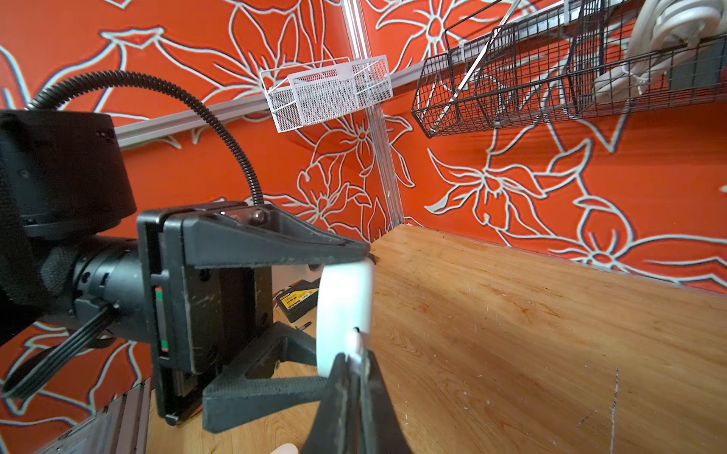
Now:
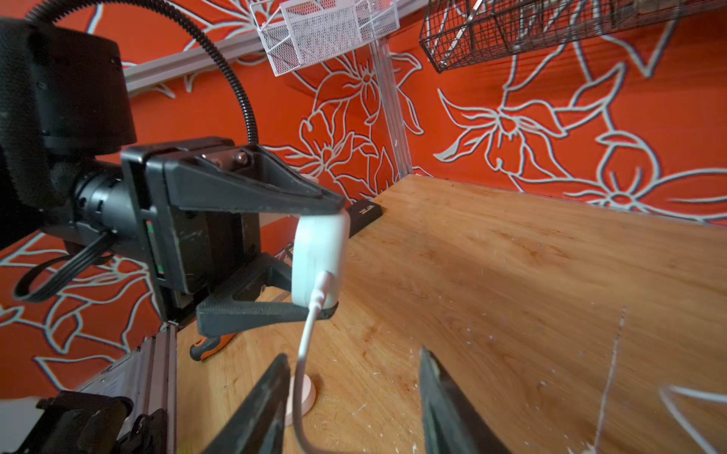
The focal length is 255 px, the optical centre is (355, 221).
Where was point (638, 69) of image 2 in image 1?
[603, 145]
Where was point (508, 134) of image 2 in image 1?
[493, 192]
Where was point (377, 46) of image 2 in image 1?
[372, 109]
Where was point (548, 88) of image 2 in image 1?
[526, 155]
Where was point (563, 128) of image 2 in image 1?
[543, 191]
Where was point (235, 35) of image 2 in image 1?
[243, 96]
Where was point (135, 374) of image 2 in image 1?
[98, 441]
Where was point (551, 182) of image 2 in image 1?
[536, 239]
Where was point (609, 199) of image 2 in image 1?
[591, 257]
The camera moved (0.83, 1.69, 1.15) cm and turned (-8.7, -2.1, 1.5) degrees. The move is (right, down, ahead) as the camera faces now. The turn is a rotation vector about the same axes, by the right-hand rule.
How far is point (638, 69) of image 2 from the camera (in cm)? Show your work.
In image 1: (603, 145)
Lens distortion: small, but non-square pixels can throw off triangulation
Estimated depth ~ 36.5 cm
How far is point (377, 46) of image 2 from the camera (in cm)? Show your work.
In image 1: (372, 109)
Lens distortion: small, but non-square pixels can throw off triangulation
Estimated depth ~ 67.2 cm
